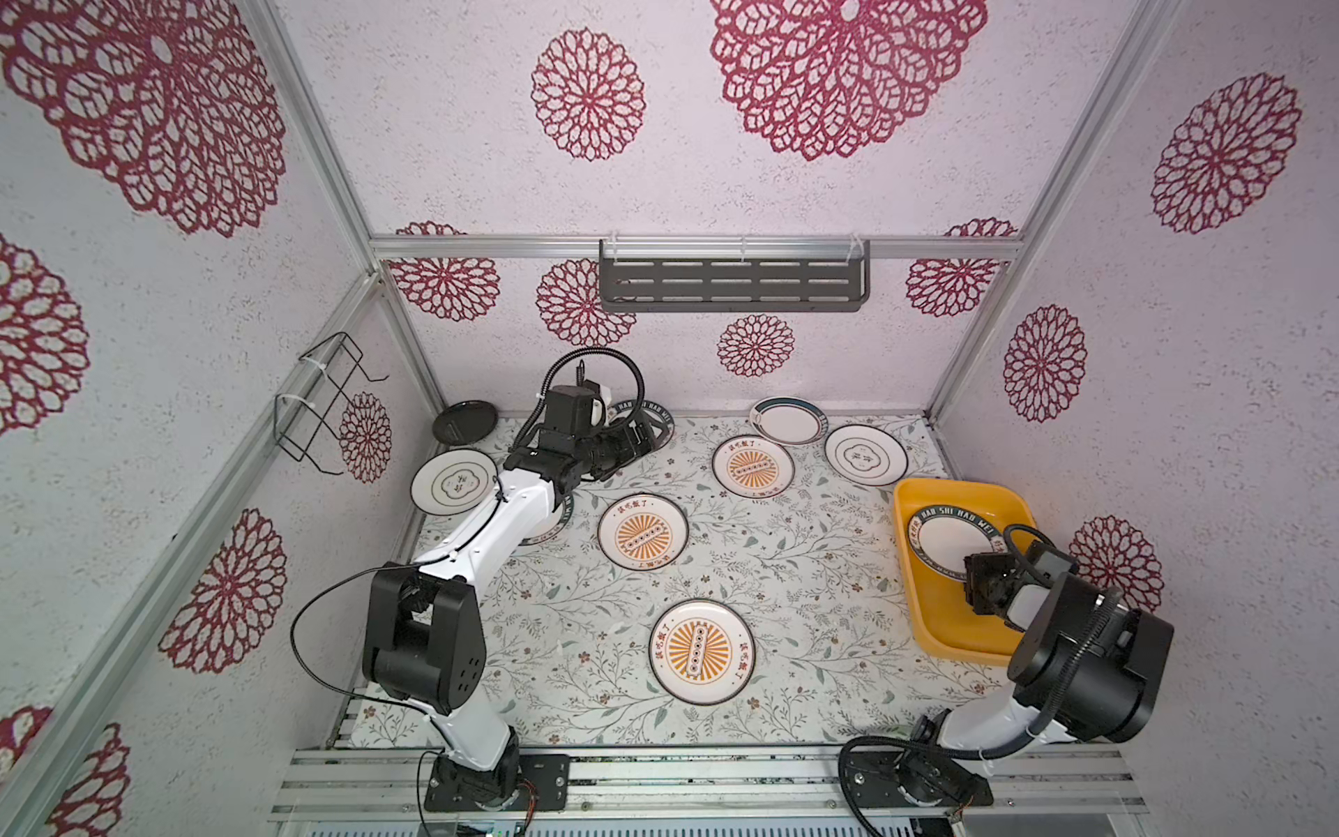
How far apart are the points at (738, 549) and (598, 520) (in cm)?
28.3
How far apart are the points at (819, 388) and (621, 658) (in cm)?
77.3
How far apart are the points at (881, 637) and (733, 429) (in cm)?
54.5
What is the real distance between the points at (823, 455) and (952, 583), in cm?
36.0
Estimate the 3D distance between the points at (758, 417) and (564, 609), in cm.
62.3
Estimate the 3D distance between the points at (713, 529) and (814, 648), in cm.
28.7
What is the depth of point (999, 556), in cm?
85.7
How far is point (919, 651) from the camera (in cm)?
88.5
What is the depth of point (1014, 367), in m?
1.03
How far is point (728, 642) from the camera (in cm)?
88.7
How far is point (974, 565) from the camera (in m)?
0.86
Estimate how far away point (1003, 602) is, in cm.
71.4
